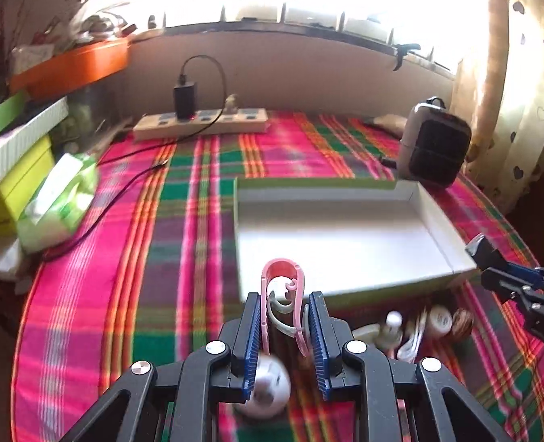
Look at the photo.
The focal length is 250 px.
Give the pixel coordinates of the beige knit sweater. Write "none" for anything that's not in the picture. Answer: none
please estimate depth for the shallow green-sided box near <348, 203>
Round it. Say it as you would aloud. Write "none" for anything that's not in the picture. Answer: thirty centimetres
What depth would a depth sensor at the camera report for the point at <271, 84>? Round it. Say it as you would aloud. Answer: fifty-three centimetres
